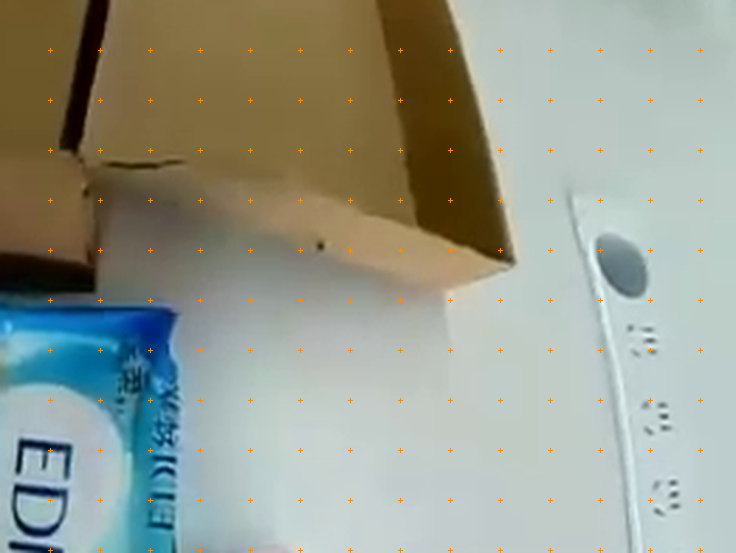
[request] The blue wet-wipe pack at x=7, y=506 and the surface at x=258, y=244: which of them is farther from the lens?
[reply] the surface at x=258, y=244
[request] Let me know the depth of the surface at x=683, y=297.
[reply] 337 mm
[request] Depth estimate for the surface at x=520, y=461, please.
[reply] 250 mm
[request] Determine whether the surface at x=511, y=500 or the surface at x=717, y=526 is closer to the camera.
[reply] the surface at x=511, y=500
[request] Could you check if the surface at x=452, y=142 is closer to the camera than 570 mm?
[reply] yes
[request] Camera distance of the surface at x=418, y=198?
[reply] 269 mm
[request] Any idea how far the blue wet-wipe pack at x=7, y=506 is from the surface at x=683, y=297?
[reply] 365 mm
